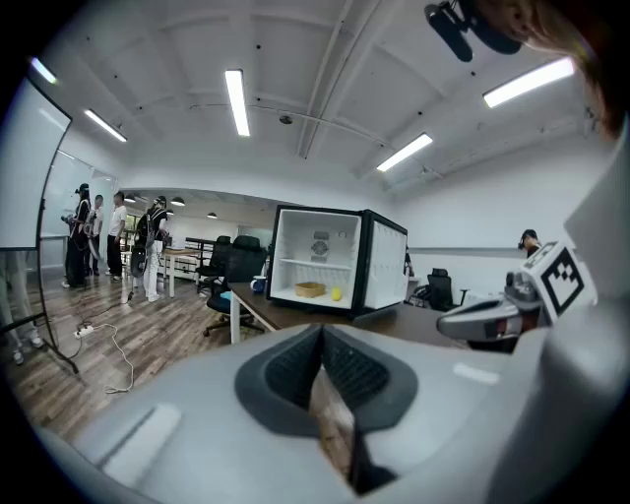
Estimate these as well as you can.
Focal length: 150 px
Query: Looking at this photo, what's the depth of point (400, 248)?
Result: 31 inches
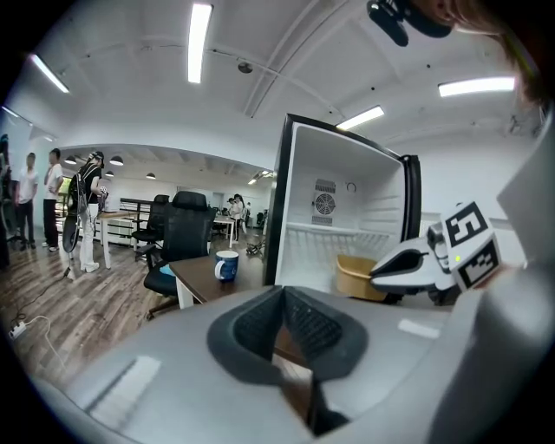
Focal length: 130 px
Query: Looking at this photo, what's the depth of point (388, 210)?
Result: 15 inches
